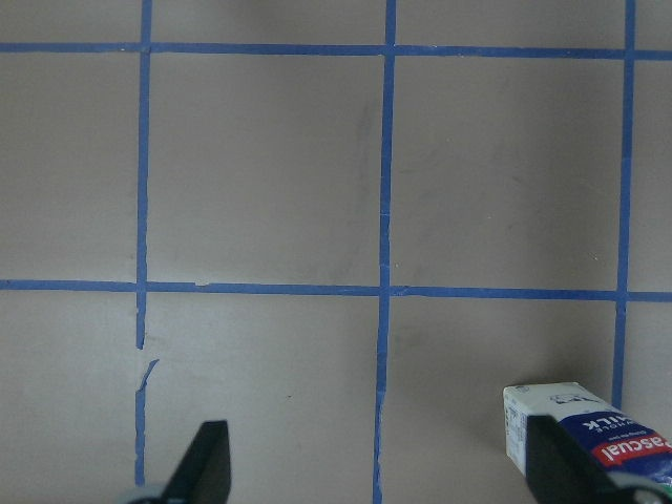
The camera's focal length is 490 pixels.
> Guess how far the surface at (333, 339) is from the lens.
~493 mm.
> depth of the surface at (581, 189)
~483 mm.
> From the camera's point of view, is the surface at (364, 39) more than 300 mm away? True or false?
True.
